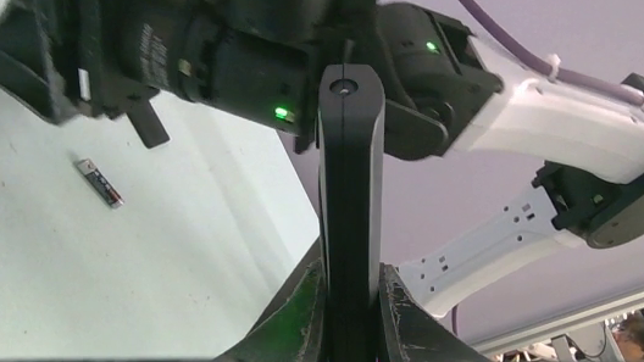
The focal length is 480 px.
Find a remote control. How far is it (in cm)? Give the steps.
Position in the image: (99, 183)
Endpoints: (81, 161), (119, 207)
Span in the image = √((119 − 81)² + (207 − 161)²) = 60 px
Actual span ≈ 4.3 cm
Depth = focal length × actual span / span in the image = 480 × 4.3 / 60 = 34.4 cm
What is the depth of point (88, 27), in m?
0.229
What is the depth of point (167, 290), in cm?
38.7
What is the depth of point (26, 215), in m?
0.293
